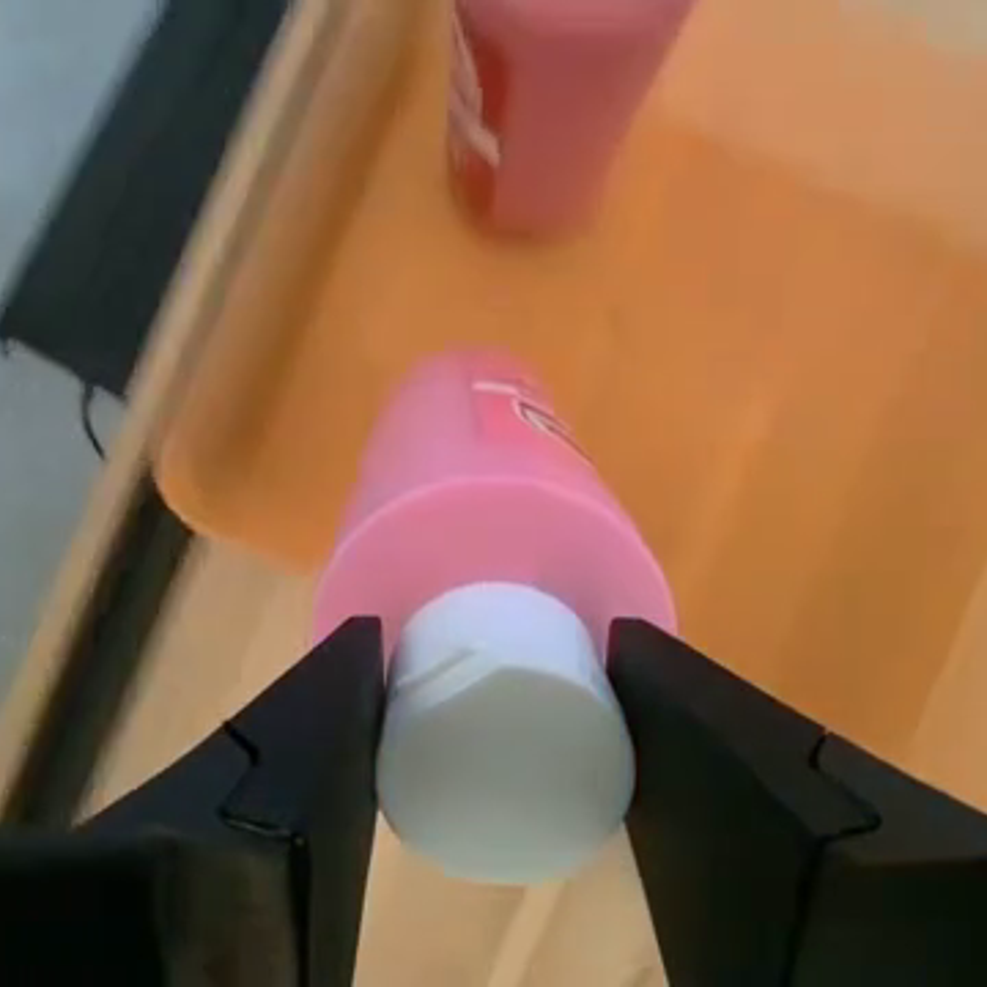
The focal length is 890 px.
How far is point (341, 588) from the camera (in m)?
0.114
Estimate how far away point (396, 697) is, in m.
0.092
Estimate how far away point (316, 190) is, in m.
0.280
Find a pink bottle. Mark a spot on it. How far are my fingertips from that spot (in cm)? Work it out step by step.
Where the fingertips would meet: pixel (490, 658), depth ≈ 11.0 cm
Pink bottle: pixel (494, 557), depth ≈ 11.2 cm
Forward = object depth - fingertip depth = 11.2 - 11.0 = 0.2 cm
Right of the fingertips ≈ 0.1 cm
Down from the fingertips ≈ -1.2 cm
Distance = √(forward² + right² + down²) = √(0.2² + 0.1² + (-1.2)²) = 1.2 cm
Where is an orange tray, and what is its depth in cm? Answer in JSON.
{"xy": [889, 333], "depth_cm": 28.5}
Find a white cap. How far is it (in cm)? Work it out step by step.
Position in the image: (505, 744)
Opposite edges: (504, 585), (504, 881)
Size in pixels = 881 - 585 = 296 px
True size ≈ 3.1 cm
Distance from the camera = focal length × true size / size in pixels = 890 × 3.1 / 296 = 9.3 cm
